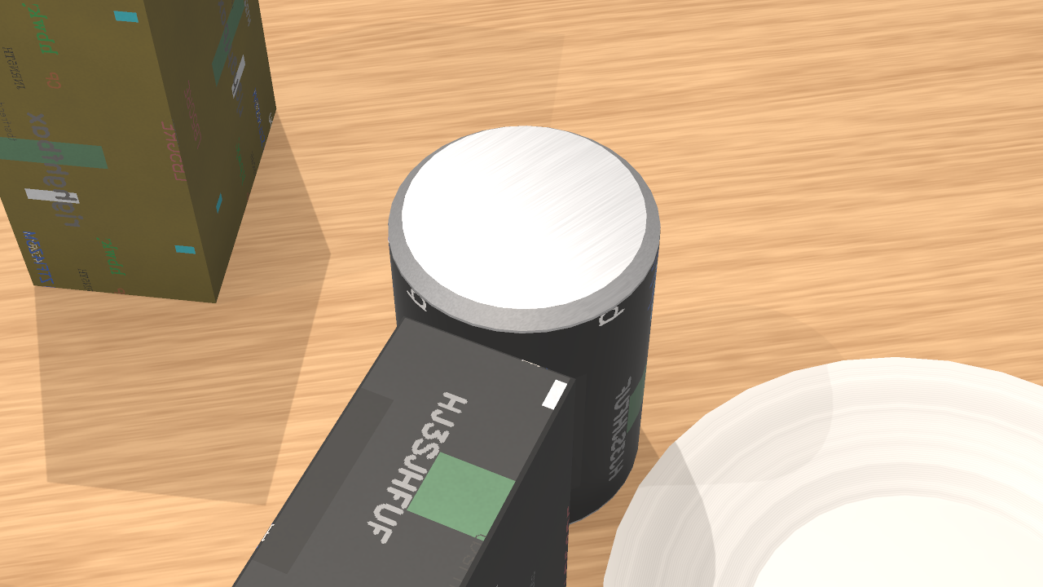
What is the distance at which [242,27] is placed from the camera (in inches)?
21.52

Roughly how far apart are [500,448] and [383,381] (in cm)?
2.7

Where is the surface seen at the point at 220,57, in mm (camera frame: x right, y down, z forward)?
(-99, -78, 523)

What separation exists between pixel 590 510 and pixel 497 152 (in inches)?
4.70

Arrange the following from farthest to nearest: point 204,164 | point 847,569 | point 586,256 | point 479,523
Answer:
1. point 204,164
2. point 847,569
3. point 586,256
4. point 479,523

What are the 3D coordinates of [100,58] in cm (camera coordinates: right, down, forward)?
(-12.2, -6.8, 46.1)

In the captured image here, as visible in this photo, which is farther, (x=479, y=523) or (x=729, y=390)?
(x=729, y=390)

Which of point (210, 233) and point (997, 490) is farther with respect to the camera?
point (210, 233)

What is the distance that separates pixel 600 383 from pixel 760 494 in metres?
0.083

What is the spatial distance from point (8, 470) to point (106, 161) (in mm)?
104

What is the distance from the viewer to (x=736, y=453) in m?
0.491

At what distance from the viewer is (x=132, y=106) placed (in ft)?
1.559

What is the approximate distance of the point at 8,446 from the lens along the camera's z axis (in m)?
0.511

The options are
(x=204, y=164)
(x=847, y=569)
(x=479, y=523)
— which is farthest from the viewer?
(x=204, y=164)

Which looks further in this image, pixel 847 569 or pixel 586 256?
pixel 847 569

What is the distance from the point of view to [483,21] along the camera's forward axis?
25.16 inches

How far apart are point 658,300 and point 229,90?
164 mm

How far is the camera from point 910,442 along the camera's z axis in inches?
19.68

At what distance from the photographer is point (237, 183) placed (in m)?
0.560

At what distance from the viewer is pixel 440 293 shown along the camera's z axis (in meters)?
0.412

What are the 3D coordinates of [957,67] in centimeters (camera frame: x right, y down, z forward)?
(17.1, -8.9, 62.3)

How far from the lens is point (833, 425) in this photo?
0.500 meters

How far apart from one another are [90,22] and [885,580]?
28.5 cm
